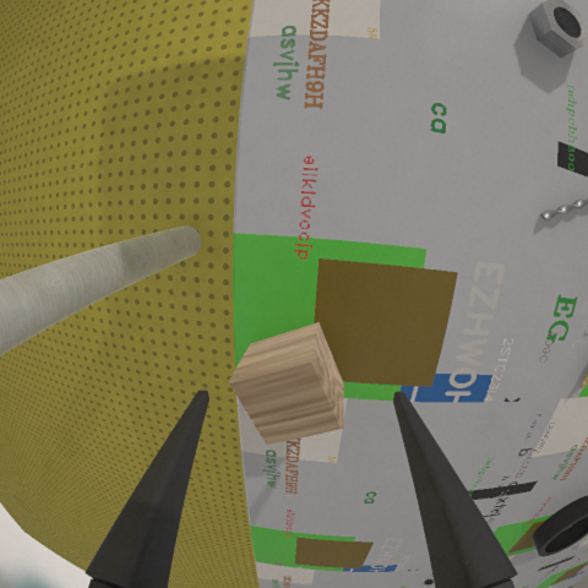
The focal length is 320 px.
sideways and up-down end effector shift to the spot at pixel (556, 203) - 141mm to the right; 72mm up
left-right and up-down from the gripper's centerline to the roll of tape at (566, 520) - 274mm to the right; 215mm down
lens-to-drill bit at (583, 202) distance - 126mm
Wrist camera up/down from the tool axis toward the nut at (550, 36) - up
